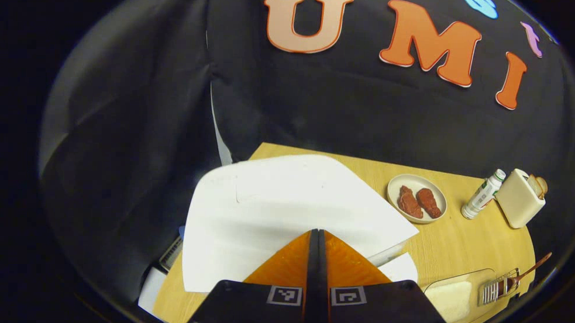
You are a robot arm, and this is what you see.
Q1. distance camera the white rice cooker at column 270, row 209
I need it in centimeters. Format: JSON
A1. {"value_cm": 20.2}

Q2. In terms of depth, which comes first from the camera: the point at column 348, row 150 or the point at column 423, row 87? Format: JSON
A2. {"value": "point at column 423, row 87"}

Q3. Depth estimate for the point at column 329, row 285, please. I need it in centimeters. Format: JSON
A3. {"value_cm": 7.2}

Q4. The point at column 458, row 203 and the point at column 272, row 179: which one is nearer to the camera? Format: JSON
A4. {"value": "point at column 272, row 179"}

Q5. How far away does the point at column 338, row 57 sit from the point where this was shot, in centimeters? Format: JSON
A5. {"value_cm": 50.4}

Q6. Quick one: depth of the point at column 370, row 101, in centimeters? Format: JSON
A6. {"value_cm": 56.2}

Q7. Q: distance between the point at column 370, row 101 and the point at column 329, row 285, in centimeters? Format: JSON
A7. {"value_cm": 63.5}

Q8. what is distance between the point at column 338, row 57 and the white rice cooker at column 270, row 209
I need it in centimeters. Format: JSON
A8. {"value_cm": 56.5}

